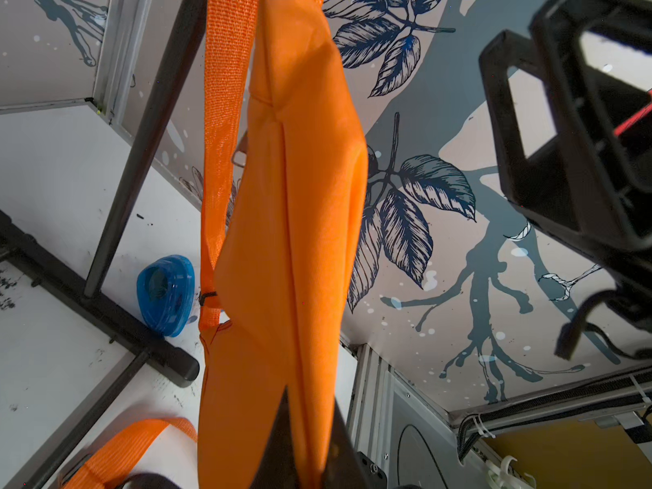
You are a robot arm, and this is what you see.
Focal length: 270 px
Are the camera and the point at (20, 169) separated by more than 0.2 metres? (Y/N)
Y
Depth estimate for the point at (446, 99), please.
0.359 metres
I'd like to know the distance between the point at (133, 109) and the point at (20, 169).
0.252 metres
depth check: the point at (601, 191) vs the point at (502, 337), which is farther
the point at (502, 337)
